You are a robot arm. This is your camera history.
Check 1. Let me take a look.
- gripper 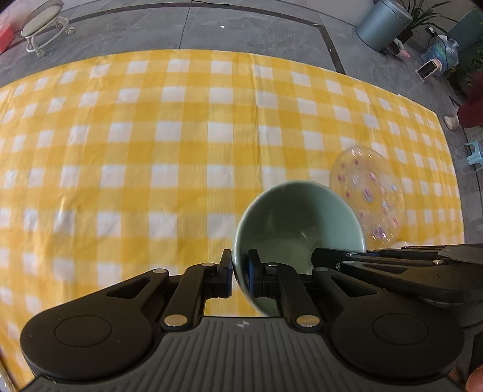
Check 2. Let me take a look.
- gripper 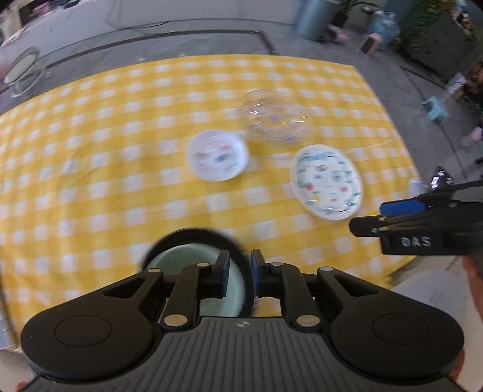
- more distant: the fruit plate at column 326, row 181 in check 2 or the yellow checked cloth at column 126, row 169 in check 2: fruit plate
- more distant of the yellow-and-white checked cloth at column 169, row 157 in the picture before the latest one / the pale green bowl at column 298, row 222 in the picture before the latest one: yellow-and-white checked cloth
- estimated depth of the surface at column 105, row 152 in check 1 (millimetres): 232
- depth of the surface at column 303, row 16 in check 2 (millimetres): 1191
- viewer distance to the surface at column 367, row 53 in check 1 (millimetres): 1011
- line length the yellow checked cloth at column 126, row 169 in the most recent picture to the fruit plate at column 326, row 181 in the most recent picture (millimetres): 348
